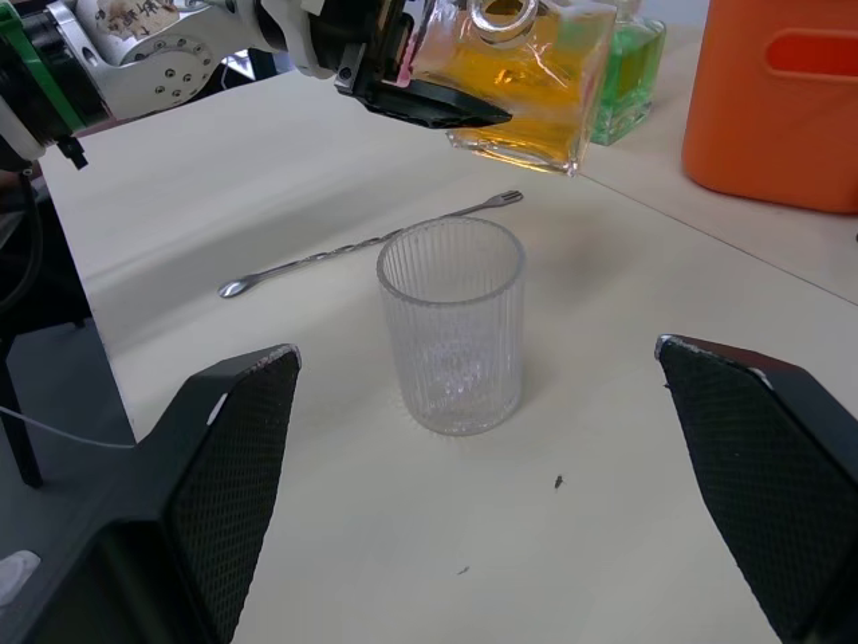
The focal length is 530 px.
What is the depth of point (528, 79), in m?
0.260
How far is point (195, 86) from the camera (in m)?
0.304
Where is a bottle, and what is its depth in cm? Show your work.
Location: (531, 57)
Opposite edges: (416, 55), (597, 92)
Size in pixels = sqrt((597 - 416)^2 + (92 - 55)^2) = 185 px
True size: about 9.3 cm
Distance = focal length * true size / size in pixels = 530 * 9.3 / 185 = 26.6 cm
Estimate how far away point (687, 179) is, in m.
0.441
